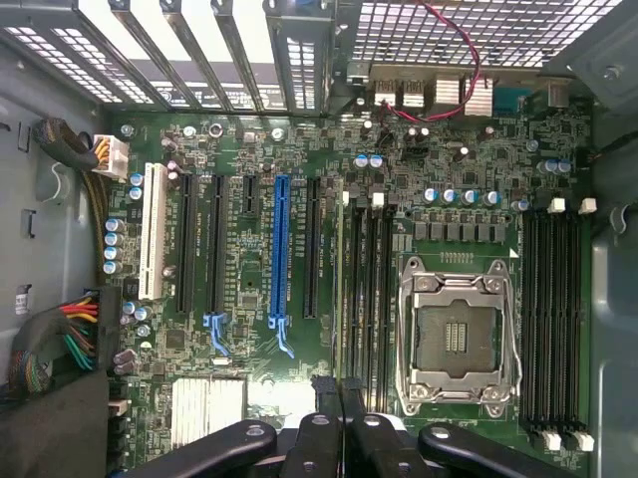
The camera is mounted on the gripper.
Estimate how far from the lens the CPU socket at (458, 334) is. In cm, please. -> 25.5 cm.
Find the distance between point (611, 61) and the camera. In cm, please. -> 19.3 cm.
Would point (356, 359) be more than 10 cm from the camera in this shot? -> Yes.
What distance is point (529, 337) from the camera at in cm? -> 25.5 cm.
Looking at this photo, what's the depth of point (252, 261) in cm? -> 25.8 cm.
